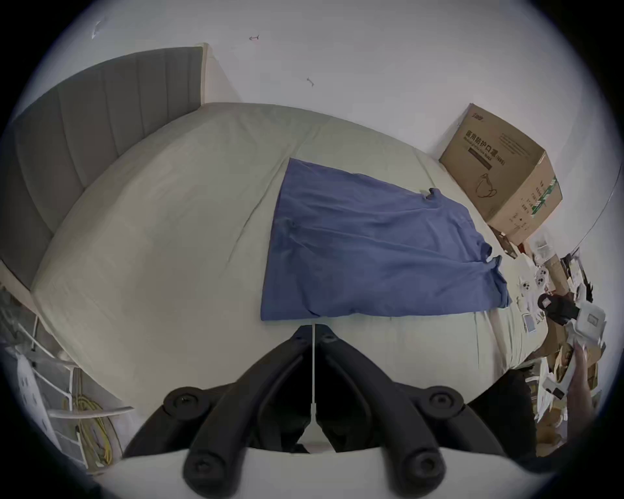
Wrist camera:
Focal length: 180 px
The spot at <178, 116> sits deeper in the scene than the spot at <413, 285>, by 25.6 centimeters.
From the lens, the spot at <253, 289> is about 22.0 centimeters away.
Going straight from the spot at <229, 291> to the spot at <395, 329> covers 22.7 centimeters.
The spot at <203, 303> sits 19.4 centimeters from the camera.
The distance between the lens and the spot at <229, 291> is 21.1 centimeters.
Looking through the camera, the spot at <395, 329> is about 22.8 centimeters away.
